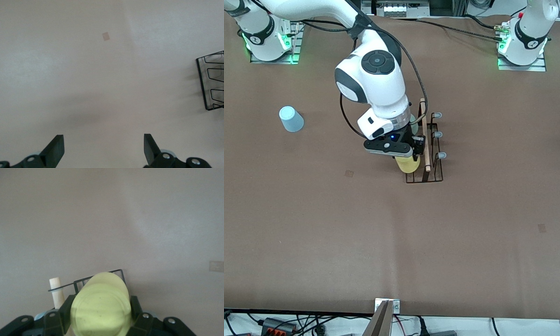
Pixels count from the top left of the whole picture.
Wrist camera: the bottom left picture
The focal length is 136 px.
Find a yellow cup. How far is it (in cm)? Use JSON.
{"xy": [102, 305], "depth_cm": 12.5}
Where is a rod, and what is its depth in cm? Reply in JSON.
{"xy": [56, 290], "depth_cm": 17.5}
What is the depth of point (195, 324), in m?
0.29
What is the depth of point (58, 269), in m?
0.38
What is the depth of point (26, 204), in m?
0.42
